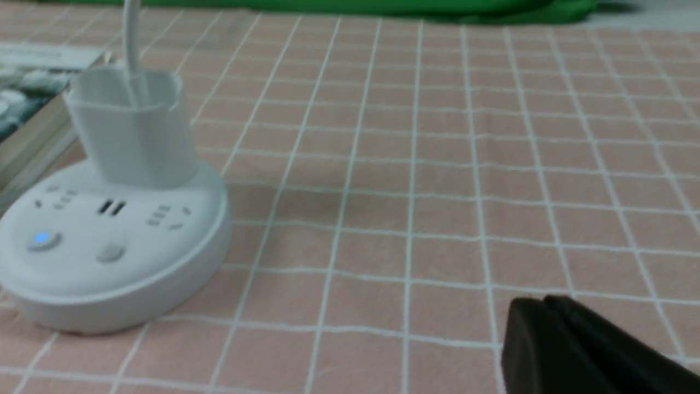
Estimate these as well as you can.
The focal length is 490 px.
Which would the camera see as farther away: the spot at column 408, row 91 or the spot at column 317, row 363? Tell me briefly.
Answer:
It's the spot at column 408, row 91.
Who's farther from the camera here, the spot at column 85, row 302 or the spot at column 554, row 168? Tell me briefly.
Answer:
That would be the spot at column 554, row 168.
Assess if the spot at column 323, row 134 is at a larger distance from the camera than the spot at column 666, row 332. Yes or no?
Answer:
Yes.
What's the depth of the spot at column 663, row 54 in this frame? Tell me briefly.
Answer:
About 19.1 inches from the camera.
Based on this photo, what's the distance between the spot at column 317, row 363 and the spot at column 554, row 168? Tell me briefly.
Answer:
They're about 8.9 inches apart.
